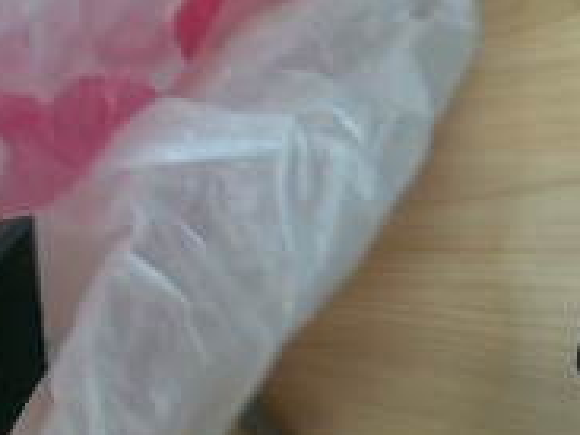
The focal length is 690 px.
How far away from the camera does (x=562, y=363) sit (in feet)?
0.63

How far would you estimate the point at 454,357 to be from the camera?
0.676 feet

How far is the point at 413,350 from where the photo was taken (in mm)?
212

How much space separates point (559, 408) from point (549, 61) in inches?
4.56

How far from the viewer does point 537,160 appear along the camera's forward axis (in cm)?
22.4

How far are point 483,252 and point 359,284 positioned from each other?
40 millimetres

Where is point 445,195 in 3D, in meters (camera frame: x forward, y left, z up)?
(0.232, -0.051, 0.007)

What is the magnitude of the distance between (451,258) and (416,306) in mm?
19

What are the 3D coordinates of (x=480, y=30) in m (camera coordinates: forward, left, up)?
(0.256, -0.069, 0.068)

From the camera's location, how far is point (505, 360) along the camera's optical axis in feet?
0.65

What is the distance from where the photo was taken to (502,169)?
0.23 metres

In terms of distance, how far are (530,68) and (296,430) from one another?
0.471ft

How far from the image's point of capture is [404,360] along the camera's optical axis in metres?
0.21

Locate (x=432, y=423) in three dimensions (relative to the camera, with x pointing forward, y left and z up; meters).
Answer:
(0.200, -0.040, -0.059)

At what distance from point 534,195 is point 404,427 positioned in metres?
0.08

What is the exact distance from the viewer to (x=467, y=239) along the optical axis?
221 mm

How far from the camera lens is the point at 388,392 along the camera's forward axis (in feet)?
0.69
